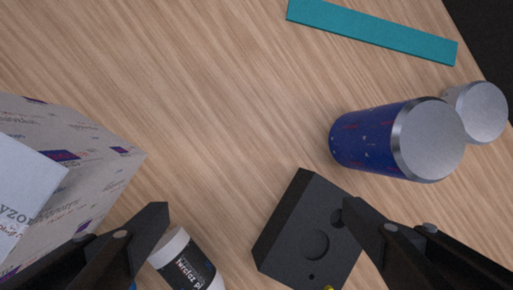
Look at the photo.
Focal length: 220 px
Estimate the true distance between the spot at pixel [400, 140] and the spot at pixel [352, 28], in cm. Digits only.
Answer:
18.0
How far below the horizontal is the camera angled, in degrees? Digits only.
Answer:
79
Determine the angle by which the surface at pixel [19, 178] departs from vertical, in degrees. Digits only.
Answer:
90
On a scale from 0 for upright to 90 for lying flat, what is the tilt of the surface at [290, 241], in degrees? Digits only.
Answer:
90
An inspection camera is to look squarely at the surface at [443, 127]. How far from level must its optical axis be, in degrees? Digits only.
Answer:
90
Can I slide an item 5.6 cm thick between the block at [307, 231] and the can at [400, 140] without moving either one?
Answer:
no
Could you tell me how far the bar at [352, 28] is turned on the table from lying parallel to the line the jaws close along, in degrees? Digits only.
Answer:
11
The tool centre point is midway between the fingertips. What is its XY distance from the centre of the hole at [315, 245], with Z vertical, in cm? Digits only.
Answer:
11.1
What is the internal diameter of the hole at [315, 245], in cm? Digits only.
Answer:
3.4
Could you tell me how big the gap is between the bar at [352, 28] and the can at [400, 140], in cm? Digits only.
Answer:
9.2
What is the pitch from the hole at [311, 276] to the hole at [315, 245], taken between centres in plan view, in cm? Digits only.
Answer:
3.4
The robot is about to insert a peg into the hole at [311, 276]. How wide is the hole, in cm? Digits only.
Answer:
0.7
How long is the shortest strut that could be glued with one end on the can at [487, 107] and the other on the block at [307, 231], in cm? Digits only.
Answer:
15.6
